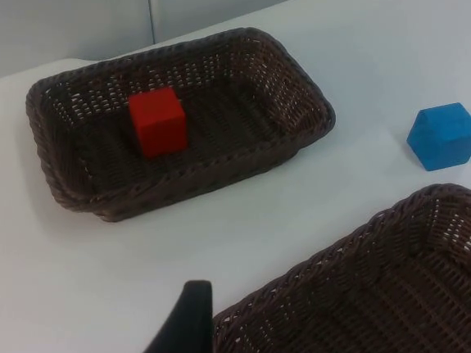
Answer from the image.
[request] To grasp the red cube at column 158, row 122, what opening width is needed? [cm]
[reply] 5.2
[request] how far away is the blue cube at column 440, row 135 from the camera in this shot
[cm]
[reply] 52.5
